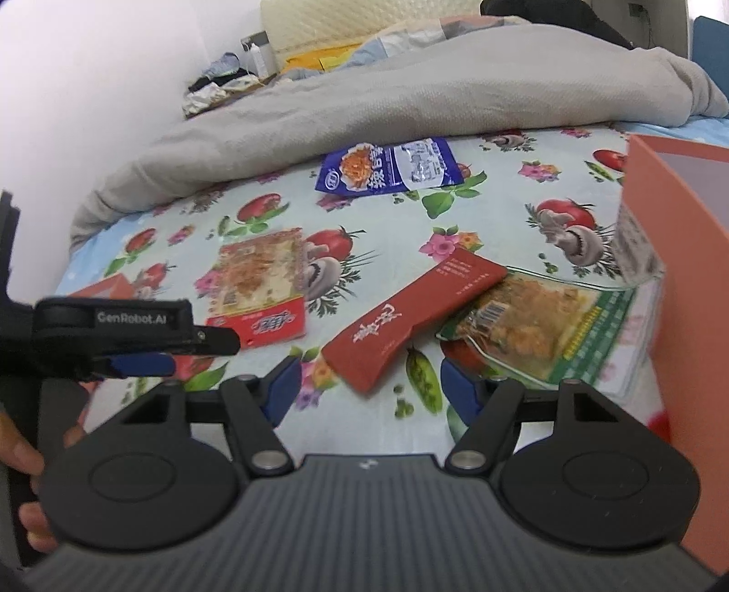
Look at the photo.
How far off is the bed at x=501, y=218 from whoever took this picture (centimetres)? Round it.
32 centimetres

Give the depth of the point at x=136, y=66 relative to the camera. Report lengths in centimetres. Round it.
108 centimetres

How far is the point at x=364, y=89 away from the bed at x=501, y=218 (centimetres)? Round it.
38 centimetres

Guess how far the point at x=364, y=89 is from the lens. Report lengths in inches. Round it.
21 inches

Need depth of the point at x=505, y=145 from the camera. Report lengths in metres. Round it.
0.44 metres

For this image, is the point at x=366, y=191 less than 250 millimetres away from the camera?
no

